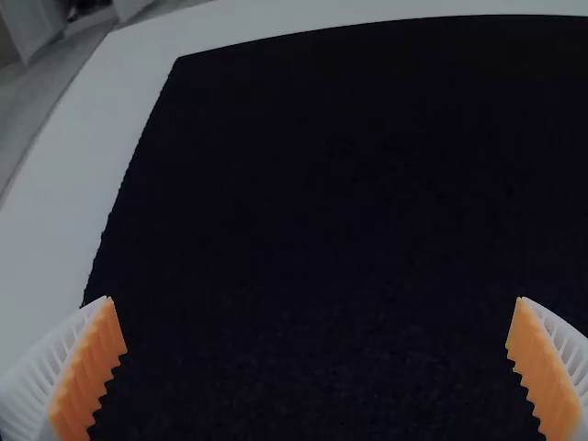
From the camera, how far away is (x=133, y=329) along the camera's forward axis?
0.34m

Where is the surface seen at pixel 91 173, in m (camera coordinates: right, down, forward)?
(-0.253, -0.062, 0.504)

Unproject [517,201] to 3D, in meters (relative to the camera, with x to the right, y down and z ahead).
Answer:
(0.147, -0.021, 0.352)

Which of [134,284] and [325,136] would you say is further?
[325,136]

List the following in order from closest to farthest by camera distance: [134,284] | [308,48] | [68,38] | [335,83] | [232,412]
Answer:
[232,412] → [134,284] → [335,83] → [308,48] → [68,38]

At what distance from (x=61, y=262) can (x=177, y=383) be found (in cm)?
20.4

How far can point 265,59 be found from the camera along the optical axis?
0.56 meters

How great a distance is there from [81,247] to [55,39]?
3.71m

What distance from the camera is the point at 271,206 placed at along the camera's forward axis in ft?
1.29

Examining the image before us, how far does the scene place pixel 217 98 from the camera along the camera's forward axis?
52.0 centimetres

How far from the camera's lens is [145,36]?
2.465 ft

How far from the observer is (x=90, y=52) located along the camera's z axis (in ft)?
9.25

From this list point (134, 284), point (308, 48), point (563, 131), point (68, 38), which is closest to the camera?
point (134, 284)

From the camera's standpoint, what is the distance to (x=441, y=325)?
0.30 meters

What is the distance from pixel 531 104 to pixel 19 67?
395.9 centimetres

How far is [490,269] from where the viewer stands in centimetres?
31.8

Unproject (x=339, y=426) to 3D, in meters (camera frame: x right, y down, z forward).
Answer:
(0.011, 0.111, 0.267)

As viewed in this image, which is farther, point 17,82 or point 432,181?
point 17,82

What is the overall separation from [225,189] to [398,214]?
14.7cm

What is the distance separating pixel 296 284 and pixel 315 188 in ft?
0.30

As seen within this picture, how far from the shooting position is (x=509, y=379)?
26.5cm

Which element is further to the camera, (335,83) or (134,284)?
(335,83)

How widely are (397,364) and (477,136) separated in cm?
21.7
